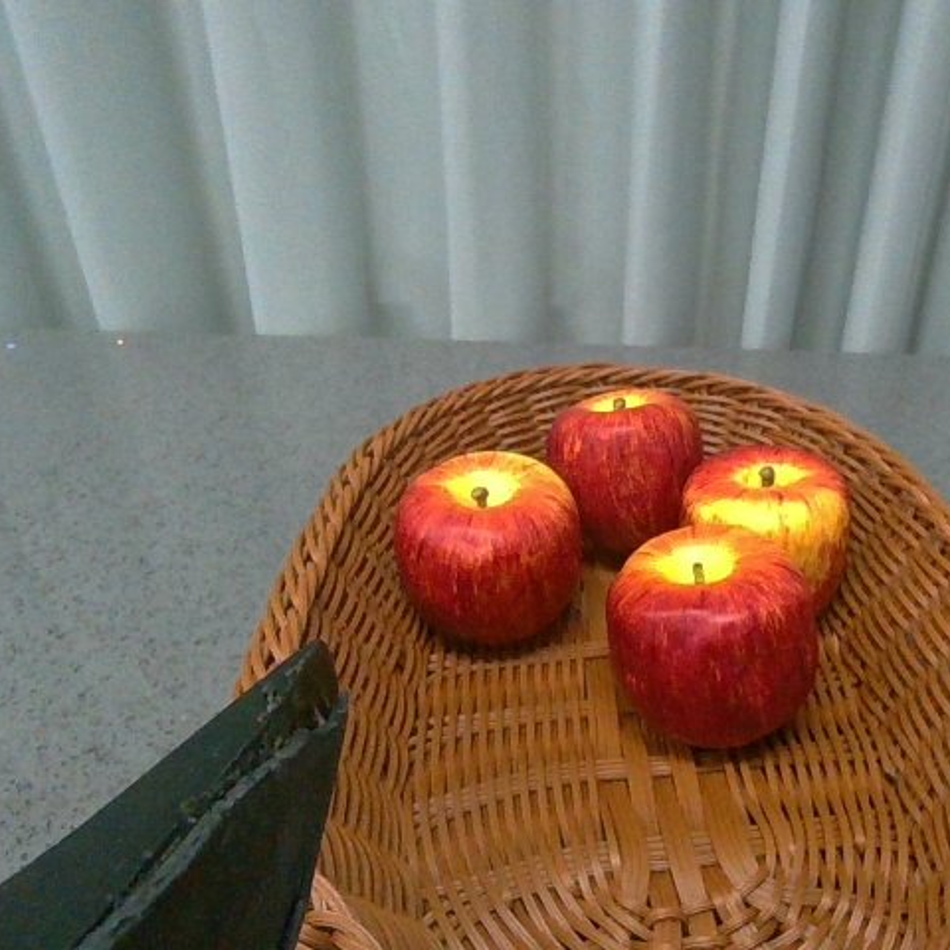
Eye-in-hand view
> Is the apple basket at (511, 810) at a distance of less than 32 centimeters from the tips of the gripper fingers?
Yes
